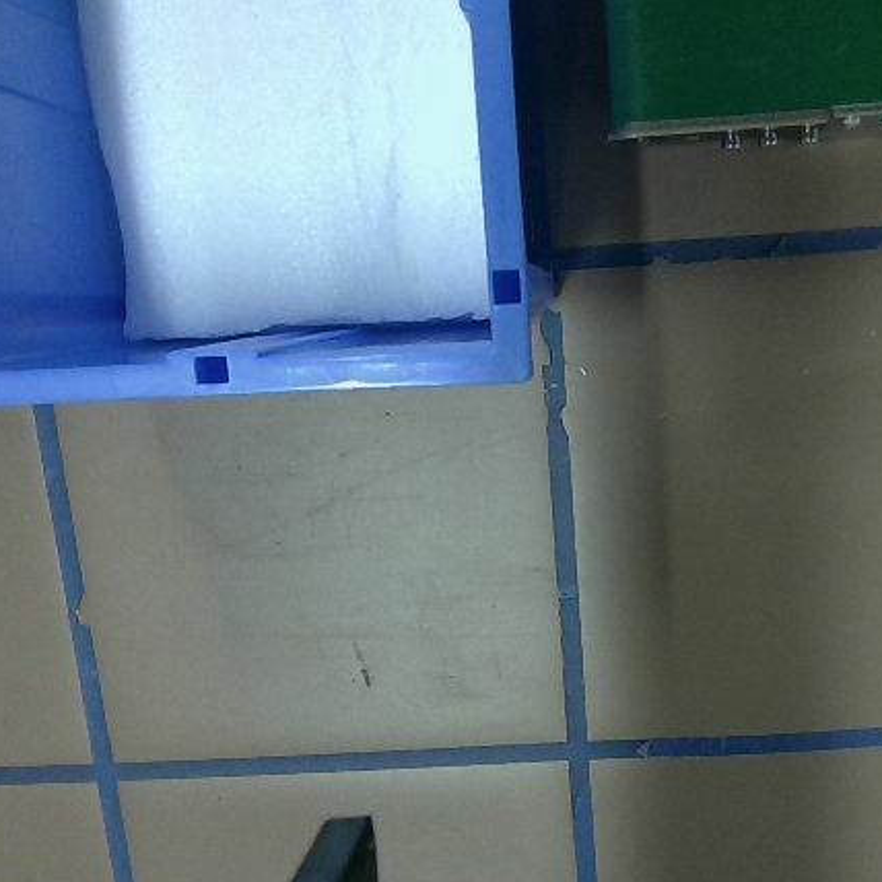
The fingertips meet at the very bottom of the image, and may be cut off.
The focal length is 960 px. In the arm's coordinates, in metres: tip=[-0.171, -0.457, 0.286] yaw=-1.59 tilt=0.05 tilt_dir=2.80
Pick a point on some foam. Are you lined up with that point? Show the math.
Foam: pixel (289, 141)
Going straight down, the gripper lands at: (626, 516)
Offset right in the image ~ -0.135 m
Offset up in the image ~ 0.166 m
Image right, in the arm's axes = (cos(yaw), sin(yaw)) = (cos(-1.59), sin(-1.59)) = (-0.019, -1.000)
Image up, in the arm's axes = (-sin(yaw), cos(yaw)) = (1.000, -0.019)
Move = offset right * image right + offset up * image up = -0.135 * (-0.019, -1.000) + 0.166 * (1.000, -0.019) = (0.169, 0.132) m
New position = tip + move = (-0.171, -0.457) + (0.169, 0.132) = (-0.002, -0.325) m
Length of the move = sqrt(0.169**2 + 0.132**2) = 0.214 m
Lined up (within 0.02 m)? 0.214 >= 0.02, so no
